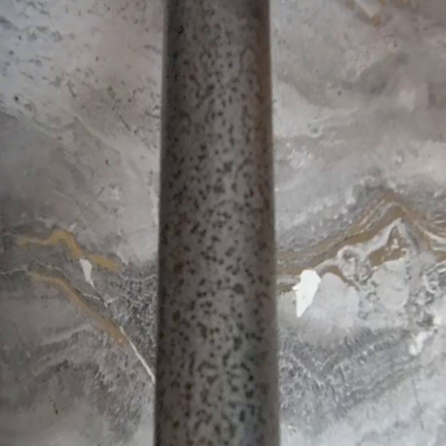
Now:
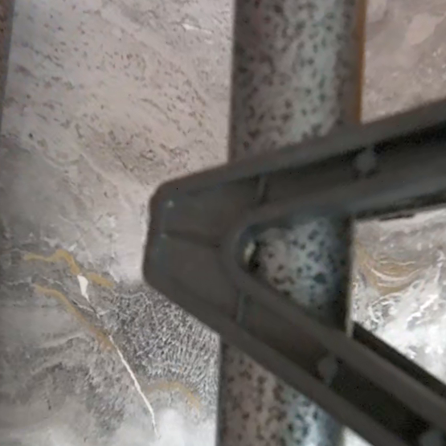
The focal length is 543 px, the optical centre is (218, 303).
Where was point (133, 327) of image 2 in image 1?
[147, 315]
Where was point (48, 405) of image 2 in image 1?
[55, 409]
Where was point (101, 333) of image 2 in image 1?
[110, 324]
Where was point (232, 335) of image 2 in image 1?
moved
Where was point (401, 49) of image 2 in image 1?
out of view
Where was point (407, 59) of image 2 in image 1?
out of view
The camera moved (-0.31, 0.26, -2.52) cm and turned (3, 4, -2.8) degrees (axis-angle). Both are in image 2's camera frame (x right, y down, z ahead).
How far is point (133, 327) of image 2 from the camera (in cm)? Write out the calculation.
Same point in image 1: (147, 315)
Lens distortion: small
Corrected for the turn = (147, 315) rotated by (-3, -4, 2.8) degrees = (107, 339)
Parallax in x = 107 - 133 = -26 px
Pixels from centre = 107 - 218 = -111 px
Depth = (focal length * move right - pixels from centre * move ahead) / parallax = (543 * (-0.31) - (-111) * (-2.52)) / (-26) = (-168.33 - 279.72) / (-26) = -448.05 / (-26) = 17.2 cm
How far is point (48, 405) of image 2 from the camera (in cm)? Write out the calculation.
Same point in image 1: (55, 409)
Lens distortion: small, but non-square pixels can throw off triangulation
Depth ≈ 16.4 cm
